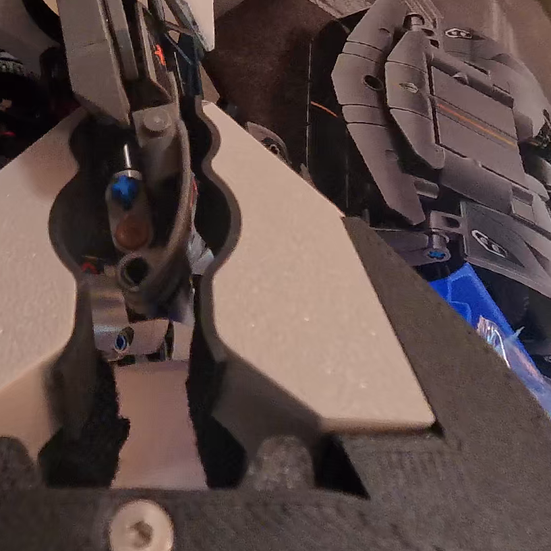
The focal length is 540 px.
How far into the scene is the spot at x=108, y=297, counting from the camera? ~14.2 centimeters
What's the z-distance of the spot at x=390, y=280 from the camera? ~9.0 centimeters
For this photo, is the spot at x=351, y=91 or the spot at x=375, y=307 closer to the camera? the spot at x=375, y=307
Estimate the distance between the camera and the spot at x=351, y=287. ~8.8 centimeters
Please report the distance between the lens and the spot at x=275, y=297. ~8.3 centimeters
